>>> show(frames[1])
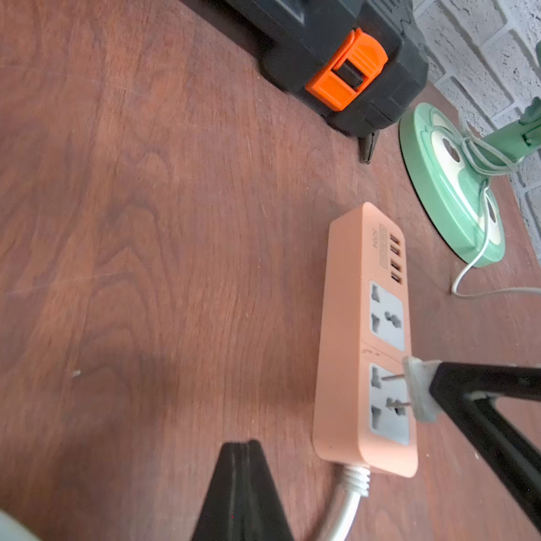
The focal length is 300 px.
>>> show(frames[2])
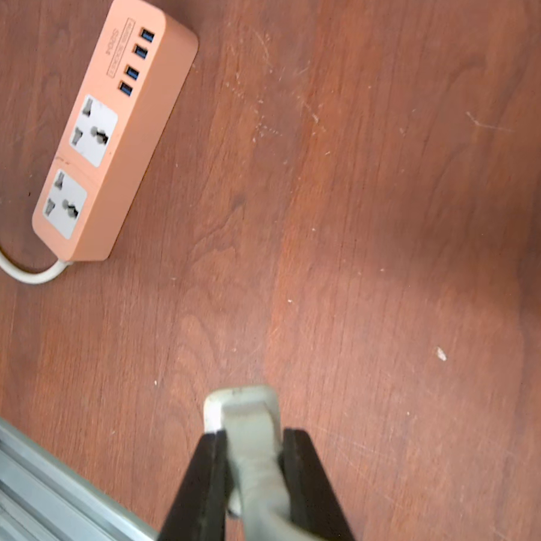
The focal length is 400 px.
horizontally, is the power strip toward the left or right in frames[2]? left
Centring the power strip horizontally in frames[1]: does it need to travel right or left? left
